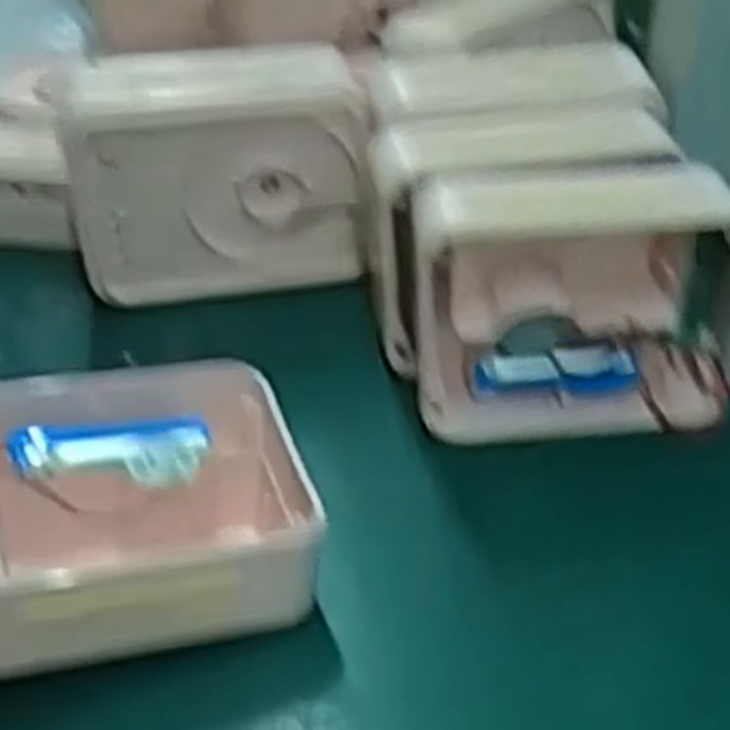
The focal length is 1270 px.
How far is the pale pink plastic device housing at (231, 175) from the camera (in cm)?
56.5
